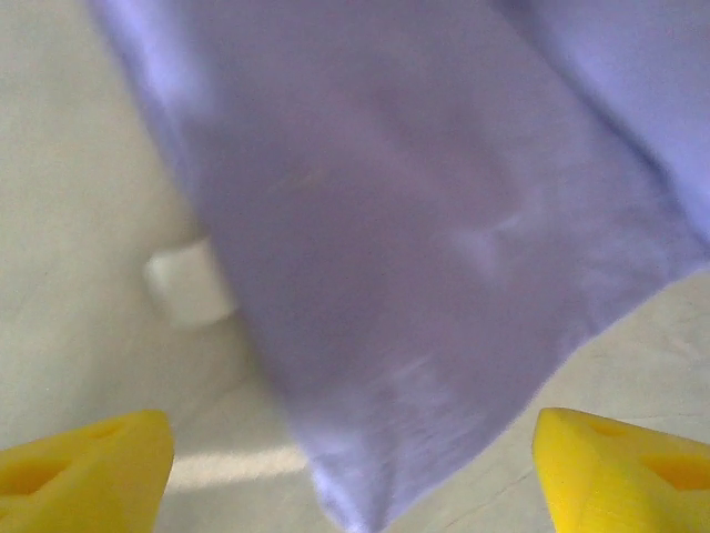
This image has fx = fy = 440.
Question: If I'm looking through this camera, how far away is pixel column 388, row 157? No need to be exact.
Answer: 0.20 meters

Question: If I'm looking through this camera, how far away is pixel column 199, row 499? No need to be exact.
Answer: 0.17 meters

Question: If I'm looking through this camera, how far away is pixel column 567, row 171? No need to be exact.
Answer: 0.24 meters

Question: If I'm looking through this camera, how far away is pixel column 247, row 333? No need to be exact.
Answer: 0.18 meters

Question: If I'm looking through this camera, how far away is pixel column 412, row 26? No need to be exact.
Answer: 0.21 meters

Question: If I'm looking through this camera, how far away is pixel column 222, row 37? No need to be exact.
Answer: 0.17 meters

